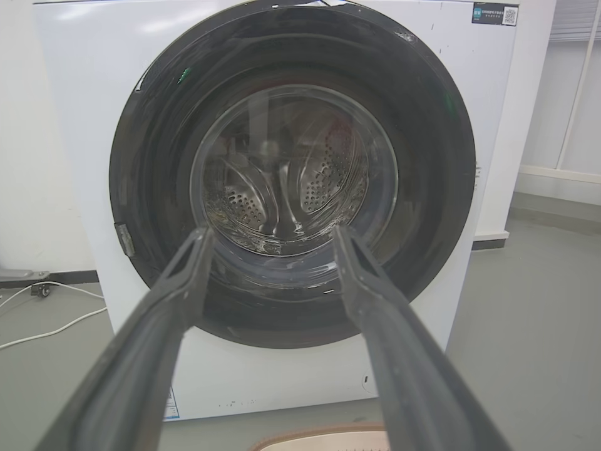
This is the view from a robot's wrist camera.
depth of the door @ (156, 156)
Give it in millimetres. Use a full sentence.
Measured from the camera, the door @ (156, 156) is 379 millimetres away.
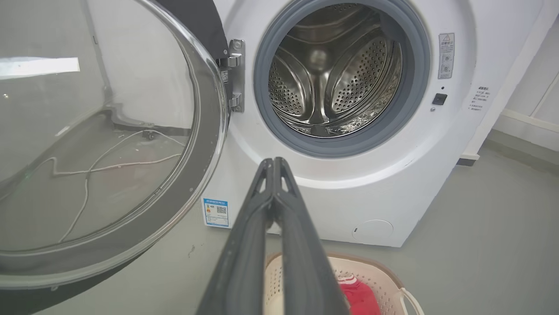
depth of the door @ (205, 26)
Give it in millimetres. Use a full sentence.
Measured from the camera, the door @ (205, 26) is 309 millimetres away.
